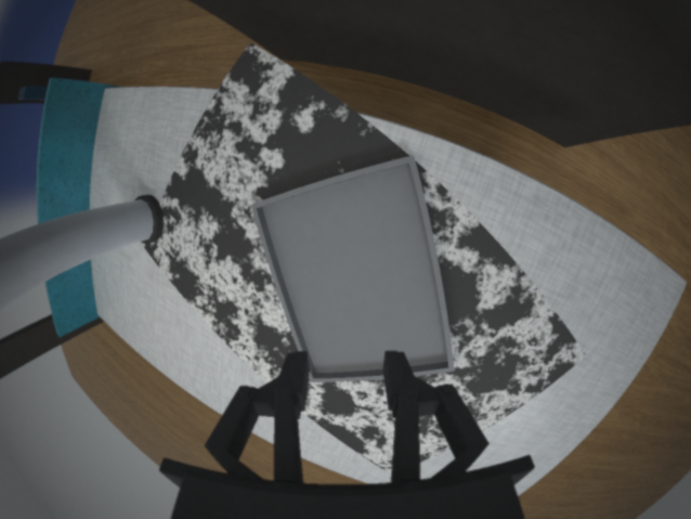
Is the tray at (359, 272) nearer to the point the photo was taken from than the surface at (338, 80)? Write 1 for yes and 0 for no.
1
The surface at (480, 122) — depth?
Along the camera's viewing axis, the surface at (480, 122) is 88.6 cm out.
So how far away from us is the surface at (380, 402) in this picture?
From the viewpoint of this photo, the surface at (380, 402) is 40.0 cm away.
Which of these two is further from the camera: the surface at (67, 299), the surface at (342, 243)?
Given the surface at (67, 299) and the surface at (342, 243), the farther one from the lens is the surface at (67, 299).
